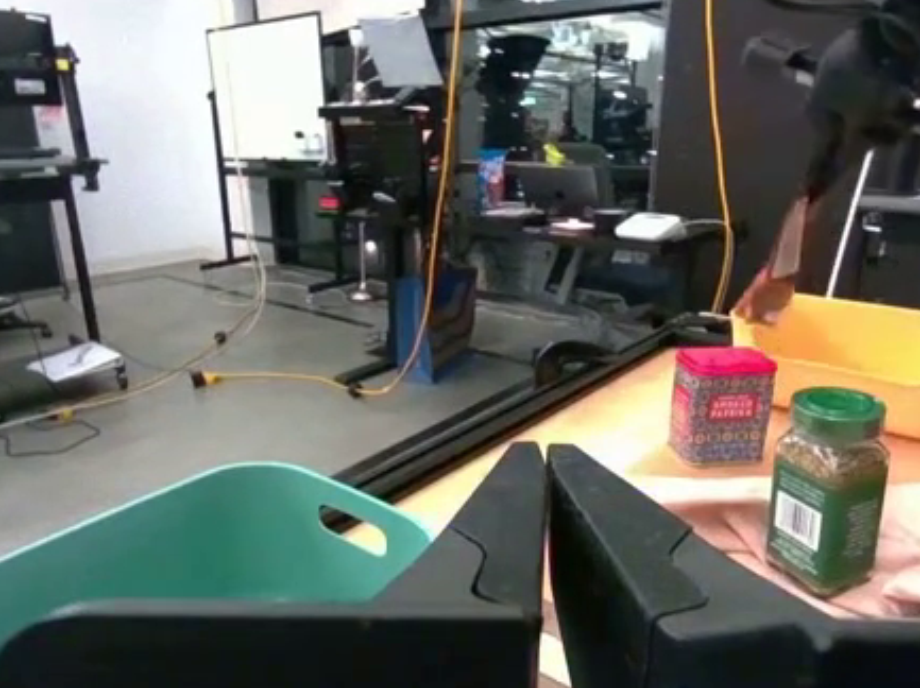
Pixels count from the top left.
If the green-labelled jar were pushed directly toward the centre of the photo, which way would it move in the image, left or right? left
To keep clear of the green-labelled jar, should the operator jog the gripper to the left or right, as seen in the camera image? left
